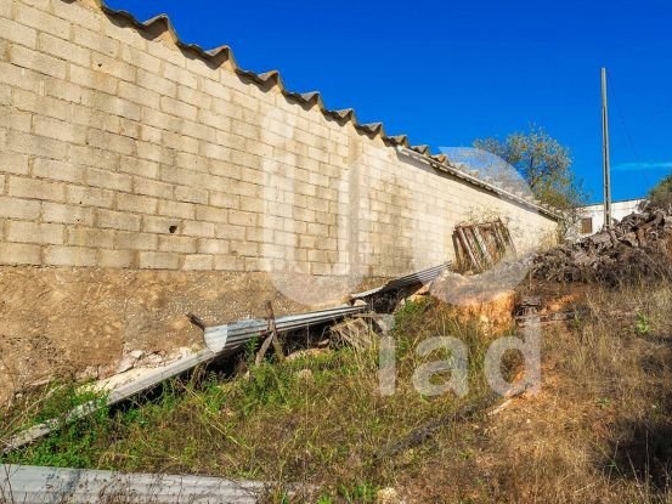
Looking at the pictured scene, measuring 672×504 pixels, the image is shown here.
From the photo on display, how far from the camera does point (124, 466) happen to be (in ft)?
11.4

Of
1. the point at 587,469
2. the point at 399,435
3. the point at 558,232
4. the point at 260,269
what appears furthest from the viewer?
the point at 558,232

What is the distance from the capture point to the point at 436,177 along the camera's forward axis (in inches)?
361

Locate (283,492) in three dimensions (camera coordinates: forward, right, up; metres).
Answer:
(2.94, -0.27, -1.32)

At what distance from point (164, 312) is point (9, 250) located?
1325mm

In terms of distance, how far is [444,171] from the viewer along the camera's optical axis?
9317 mm

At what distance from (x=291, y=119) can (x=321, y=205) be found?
112 cm

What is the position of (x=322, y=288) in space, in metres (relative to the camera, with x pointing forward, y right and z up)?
(6.72, -0.14, -0.46)

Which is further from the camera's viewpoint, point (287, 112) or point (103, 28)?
point (287, 112)

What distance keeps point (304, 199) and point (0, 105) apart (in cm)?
316

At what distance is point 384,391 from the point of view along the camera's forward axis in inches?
175

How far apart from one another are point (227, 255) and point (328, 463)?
2.81m

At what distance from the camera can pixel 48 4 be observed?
4409 mm

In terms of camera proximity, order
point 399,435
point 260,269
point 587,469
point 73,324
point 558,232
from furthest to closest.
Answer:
point 558,232 > point 260,269 > point 73,324 > point 399,435 > point 587,469

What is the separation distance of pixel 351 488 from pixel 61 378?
262 cm

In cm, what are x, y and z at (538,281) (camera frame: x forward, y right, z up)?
(702, 283, -41)

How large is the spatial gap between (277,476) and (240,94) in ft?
13.4

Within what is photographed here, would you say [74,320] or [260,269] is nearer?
[74,320]

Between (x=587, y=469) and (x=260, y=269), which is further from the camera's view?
(x=260, y=269)

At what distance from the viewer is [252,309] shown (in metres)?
5.81

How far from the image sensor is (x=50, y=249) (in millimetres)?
4322

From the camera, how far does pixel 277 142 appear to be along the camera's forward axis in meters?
6.18

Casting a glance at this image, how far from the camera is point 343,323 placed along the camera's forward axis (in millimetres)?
6235
